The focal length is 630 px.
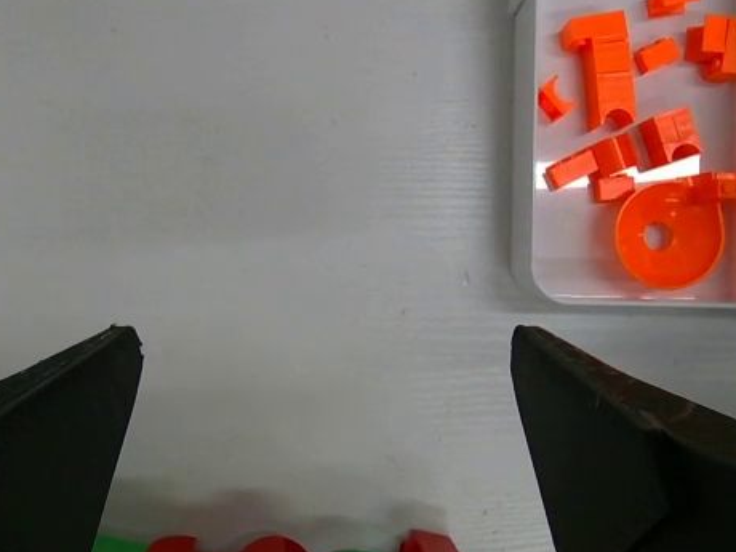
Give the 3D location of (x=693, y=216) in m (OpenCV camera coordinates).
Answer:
(0.143, -0.026, 0.278)

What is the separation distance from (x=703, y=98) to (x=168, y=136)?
0.25 m

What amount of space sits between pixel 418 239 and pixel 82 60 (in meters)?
0.18

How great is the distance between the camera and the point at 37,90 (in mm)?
288

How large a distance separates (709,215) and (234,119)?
21.7cm

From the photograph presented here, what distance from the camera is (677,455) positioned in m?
0.08

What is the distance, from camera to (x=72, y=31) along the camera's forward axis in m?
0.29

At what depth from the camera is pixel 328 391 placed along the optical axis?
29.3 centimetres

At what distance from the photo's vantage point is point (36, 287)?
0.29m

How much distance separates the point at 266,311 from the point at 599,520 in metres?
0.21

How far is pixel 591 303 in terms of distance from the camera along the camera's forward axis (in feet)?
0.91

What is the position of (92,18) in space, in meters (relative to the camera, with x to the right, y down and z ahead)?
(-0.131, -0.122, 0.289)

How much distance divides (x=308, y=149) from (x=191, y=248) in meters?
0.07

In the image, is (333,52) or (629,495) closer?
(629,495)

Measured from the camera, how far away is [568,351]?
12.2 centimetres

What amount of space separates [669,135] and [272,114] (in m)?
0.18

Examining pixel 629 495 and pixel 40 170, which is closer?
pixel 629 495

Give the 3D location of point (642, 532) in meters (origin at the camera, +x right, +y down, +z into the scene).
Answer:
(0.037, 0.035, 0.086)

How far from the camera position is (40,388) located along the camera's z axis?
0.10 m

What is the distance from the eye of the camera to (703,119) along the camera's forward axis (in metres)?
0.29
